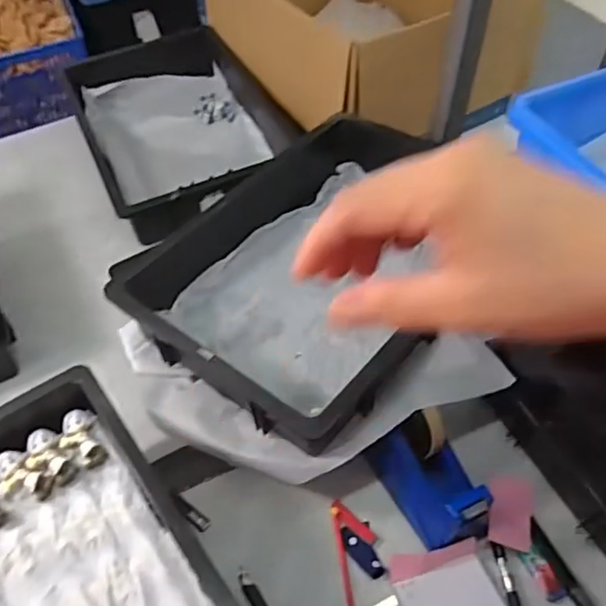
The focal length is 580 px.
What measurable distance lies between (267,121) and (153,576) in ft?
2.60

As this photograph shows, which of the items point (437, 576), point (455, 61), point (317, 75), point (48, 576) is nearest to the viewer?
point (48, 576)

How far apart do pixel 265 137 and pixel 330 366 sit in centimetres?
52.6

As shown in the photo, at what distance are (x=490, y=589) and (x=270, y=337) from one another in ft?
1.18

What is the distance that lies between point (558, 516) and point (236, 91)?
880 mm

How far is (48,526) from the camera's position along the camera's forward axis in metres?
0.53

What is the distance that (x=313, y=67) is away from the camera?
40.84 inches

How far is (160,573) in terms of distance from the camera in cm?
49.6

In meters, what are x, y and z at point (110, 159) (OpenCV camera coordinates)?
(-0.330, -0.233, 1.013)

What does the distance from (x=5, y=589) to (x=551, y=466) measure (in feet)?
1.87

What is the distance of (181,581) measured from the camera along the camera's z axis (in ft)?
1.60

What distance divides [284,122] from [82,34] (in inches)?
61.01

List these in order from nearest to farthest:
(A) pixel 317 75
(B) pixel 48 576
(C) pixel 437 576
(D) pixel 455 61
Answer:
(B) pixel 48 576, (C) pixel 437 576, (D) pixel 455 61, (A) pixel 317 75

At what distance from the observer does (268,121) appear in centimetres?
105.8

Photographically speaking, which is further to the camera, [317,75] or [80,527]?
[317,75]

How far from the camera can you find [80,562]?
515mm

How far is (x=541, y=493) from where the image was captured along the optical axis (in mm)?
645

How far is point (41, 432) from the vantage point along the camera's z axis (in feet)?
1.87

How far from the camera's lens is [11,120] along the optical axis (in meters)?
2.33

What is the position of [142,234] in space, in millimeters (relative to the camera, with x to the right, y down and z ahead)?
(-243, -95, 882)

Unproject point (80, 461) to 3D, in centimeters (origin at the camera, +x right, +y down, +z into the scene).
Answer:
(-22.7, 16.5, 56.5)

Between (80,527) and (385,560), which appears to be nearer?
(80,527)
